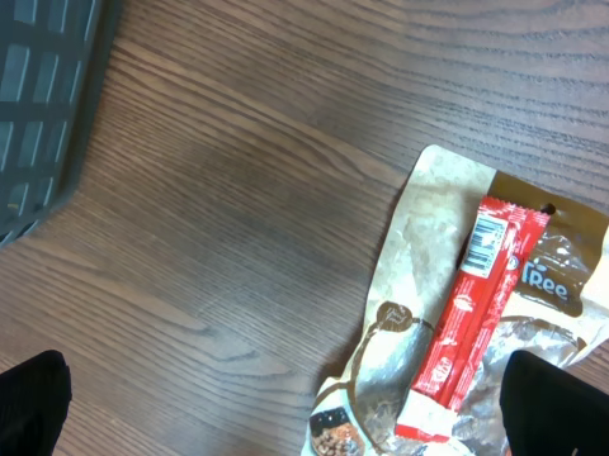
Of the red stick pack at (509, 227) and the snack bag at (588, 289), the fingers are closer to the red stick pack.
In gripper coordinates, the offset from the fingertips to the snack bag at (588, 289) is 6.8 inches right, 2.3 inches down and 4.7 inches forward.
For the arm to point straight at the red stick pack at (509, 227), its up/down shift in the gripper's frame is 0.8 inches down.
